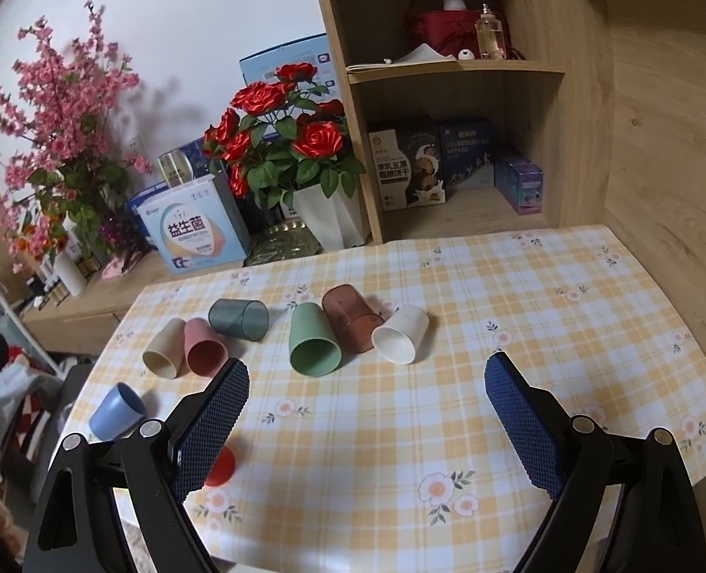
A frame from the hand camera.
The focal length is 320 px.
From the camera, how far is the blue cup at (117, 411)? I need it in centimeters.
Around 38.8 cm
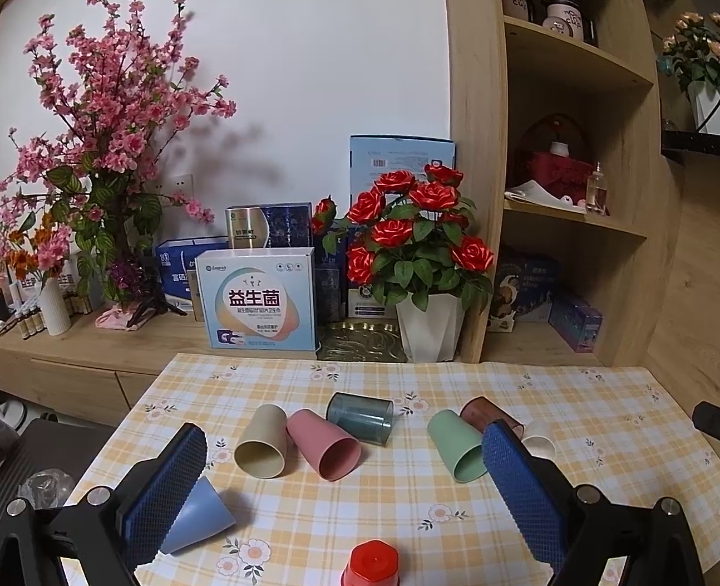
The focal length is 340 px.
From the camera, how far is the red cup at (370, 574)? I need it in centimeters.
Around 23.9 cm
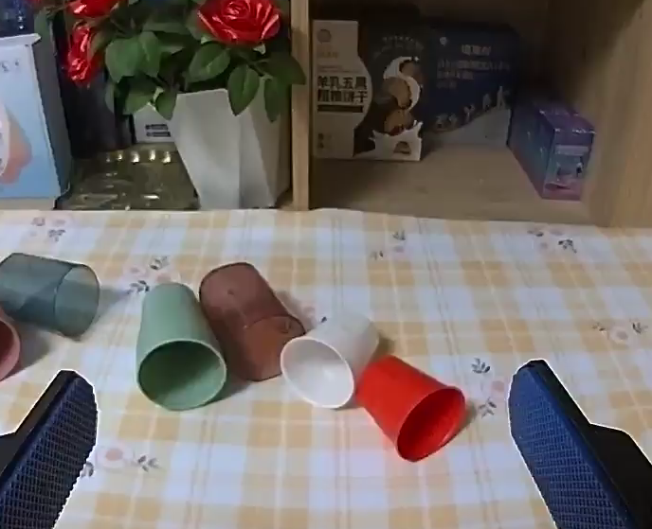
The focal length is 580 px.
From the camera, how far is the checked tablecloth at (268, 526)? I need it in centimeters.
Around 38.3 cm
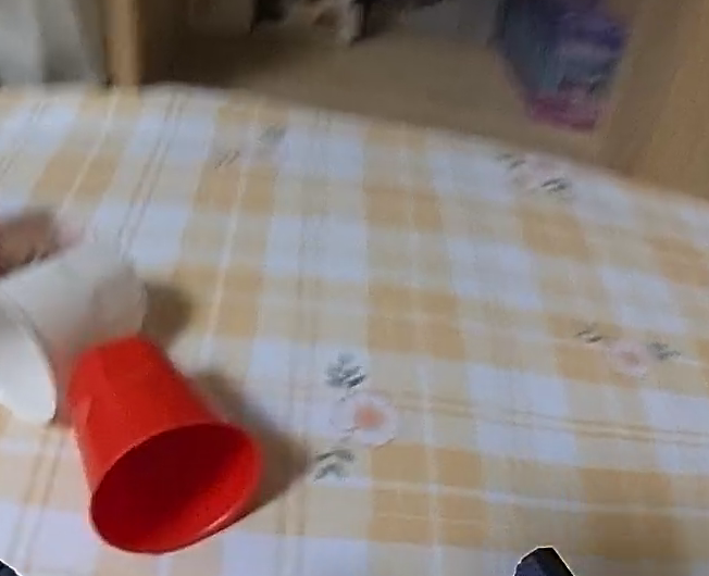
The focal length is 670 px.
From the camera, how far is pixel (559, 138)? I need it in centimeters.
Around 60.4 cm
